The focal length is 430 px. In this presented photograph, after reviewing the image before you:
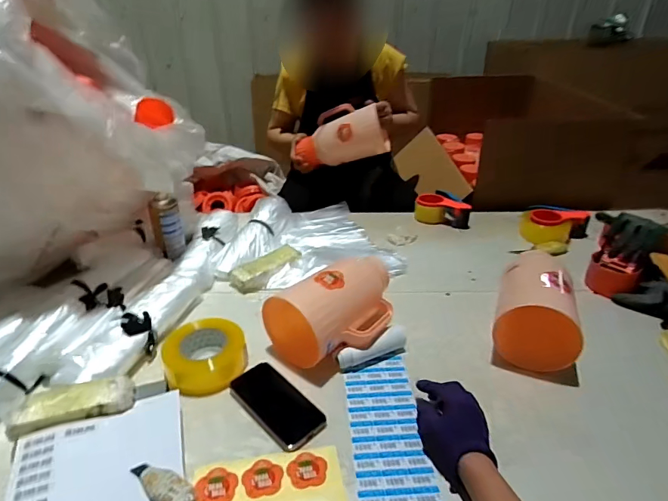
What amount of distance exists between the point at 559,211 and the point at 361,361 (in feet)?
2.308

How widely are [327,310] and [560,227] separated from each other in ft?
2.291

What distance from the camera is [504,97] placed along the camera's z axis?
1.639 meters

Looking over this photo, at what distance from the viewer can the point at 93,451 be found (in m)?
0.575

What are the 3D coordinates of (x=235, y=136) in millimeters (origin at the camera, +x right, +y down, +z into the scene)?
(-632, -733, 2789)

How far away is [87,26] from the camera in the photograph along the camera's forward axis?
1133 mm

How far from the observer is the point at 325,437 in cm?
63.5

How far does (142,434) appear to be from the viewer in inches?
23.58

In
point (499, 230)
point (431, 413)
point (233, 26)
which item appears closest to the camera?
point (431, 413)

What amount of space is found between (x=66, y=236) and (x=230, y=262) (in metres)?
0.330

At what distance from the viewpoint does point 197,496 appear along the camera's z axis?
1.813 ft

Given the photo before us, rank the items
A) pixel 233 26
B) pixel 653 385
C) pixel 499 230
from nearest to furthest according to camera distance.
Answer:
1. pixel 653 385
2. pixel 499 230
3. pixel 233 26

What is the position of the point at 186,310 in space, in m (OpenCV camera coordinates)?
(-0.298, 0.121, 0.878)

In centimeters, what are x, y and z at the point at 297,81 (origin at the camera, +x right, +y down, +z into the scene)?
(-12.1, -55.9, 143.5)

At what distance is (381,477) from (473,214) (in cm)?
84.6

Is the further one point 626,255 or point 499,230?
point 499,230

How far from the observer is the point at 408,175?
174.3 cm

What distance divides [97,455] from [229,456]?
169 mm

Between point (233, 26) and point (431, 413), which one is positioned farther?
point (233, 26)

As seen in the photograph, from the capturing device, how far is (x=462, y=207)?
1144mm

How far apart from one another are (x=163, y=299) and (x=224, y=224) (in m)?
0.331

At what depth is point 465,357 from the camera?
0.779 m

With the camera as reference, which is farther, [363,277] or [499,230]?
[499,230]
